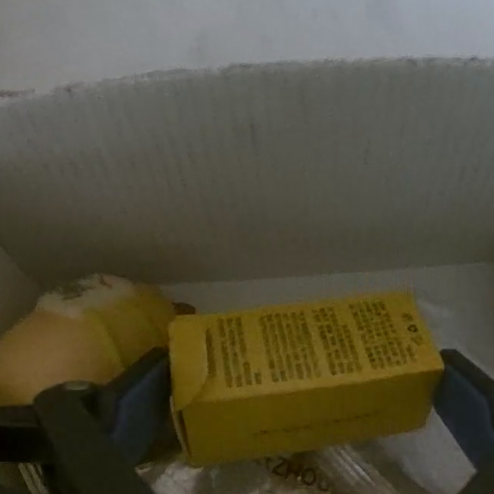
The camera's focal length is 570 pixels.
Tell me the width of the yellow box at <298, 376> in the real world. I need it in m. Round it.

0.04 m.

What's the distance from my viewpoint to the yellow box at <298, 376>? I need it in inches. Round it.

5 in.

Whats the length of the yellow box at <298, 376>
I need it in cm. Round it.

6 cm.

